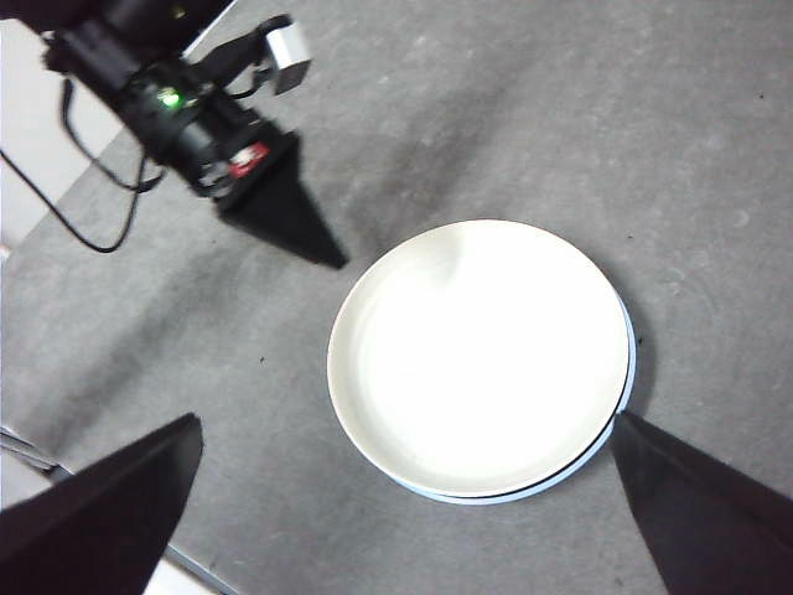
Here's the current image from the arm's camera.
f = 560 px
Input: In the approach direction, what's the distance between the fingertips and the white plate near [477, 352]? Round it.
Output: Approximately 10 inches.
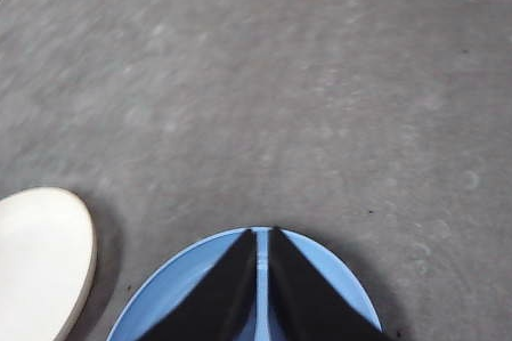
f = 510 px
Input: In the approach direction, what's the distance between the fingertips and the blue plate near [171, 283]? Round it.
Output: Approximately 8 inches.
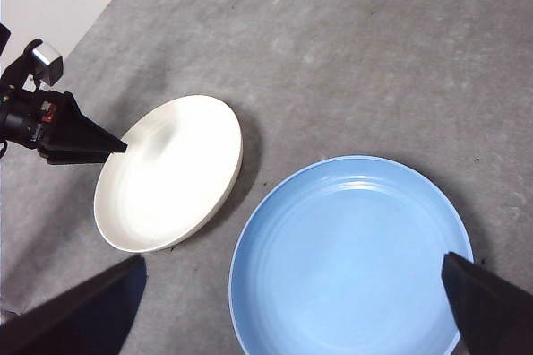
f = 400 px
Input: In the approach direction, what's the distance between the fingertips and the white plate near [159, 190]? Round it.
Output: Approximately 13 inches.
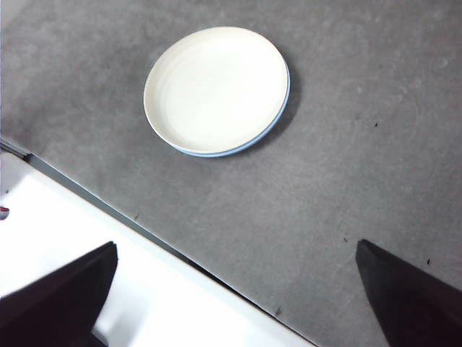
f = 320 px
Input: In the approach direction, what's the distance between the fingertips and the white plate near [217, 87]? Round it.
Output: Approximately 15 inches.
